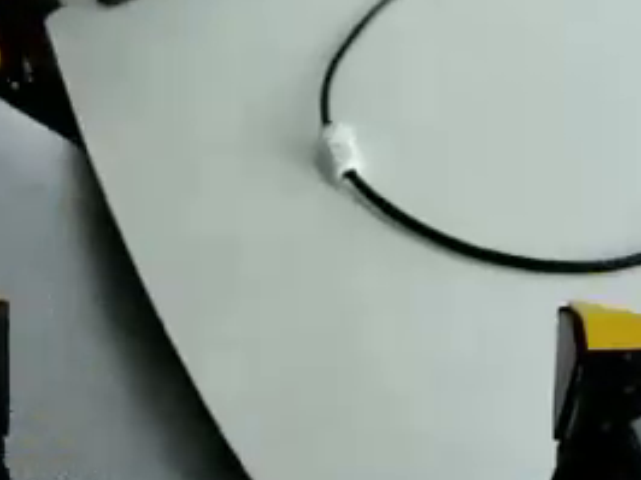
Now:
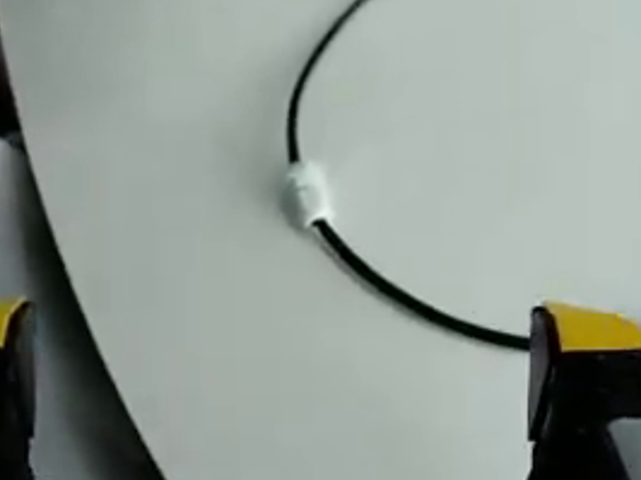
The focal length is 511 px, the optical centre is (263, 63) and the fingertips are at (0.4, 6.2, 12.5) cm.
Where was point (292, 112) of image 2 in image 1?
[325, 88]
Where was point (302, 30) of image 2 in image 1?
[333, 26]
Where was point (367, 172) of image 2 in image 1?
[395, 140]
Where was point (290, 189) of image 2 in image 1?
[323, 148]
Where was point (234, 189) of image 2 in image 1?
[273, 153]
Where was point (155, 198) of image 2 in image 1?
[206, 177]
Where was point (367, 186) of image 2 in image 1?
[395, 146]
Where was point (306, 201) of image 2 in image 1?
[337, 156]
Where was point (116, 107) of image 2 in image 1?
[167, 105]
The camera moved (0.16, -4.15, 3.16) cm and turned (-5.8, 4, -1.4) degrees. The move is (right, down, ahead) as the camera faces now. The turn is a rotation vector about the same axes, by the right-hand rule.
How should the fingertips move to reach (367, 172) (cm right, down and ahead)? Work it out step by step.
Match in image 1: (395, 140)
Lens distortion: small
Without the rotation = (395, 140) rotated by (5.8, -4, 1.4) degrees = (355, 90)
Shift in y = 90 - 172 = -82 px
Pixels from centre = 90 - 63 = 27 px
Depth = (focal length · move down - pixels from centre · move ahead) / shift = (511 · (-4.15) - 27 · 3.16) / (-82) = (-2120.65 - 85.32) / (-82) = -2205.97 / (-82) = 26.9 cm
Right of the camera ≈ 5.7 cm
Down from the camera ≈ 5.9 cm
Offset = (right, down, depth) - fingertips = (5.7, 5.9, 26.9) - (0.4, 6.2, 12.5) = (5.3, -0.3, 14.4) cm
Is that point where the fingertips would close? no
